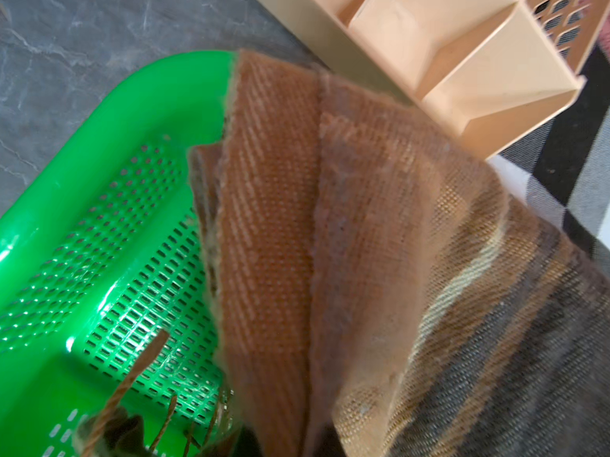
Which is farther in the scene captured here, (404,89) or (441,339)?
(404,89)

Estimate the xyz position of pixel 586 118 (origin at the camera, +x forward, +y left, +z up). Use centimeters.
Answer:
(34.0, -33.7, 12.4)

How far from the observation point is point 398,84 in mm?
212

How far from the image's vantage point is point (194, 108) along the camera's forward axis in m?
0.12

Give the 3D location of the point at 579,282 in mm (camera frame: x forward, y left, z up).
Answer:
(129, -124, -23)

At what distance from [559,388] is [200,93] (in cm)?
20.9

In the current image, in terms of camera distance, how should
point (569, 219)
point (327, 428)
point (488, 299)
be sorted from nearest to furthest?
point (327, 428), point (488, 299), point (569, 219)

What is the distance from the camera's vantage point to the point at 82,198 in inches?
4.37

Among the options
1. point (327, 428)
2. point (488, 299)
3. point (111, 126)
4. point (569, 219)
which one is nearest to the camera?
point (327, 428)

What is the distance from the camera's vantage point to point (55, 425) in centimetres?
17.0

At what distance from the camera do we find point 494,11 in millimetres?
191

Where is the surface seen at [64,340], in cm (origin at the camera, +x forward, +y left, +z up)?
(17.9, 17.5, -7.6)

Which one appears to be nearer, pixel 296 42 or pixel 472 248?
pixel 472 248

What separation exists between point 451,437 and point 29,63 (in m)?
0.32

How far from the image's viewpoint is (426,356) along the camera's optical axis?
123 mm

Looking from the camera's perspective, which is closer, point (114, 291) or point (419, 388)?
point (419, 388)

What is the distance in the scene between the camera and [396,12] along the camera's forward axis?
0.22 metres

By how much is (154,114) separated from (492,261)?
16.8 cm

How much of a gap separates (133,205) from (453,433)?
20.2cm

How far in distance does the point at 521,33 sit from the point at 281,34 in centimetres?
17.5

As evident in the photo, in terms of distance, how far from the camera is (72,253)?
5.06 inches

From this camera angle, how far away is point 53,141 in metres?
0.17
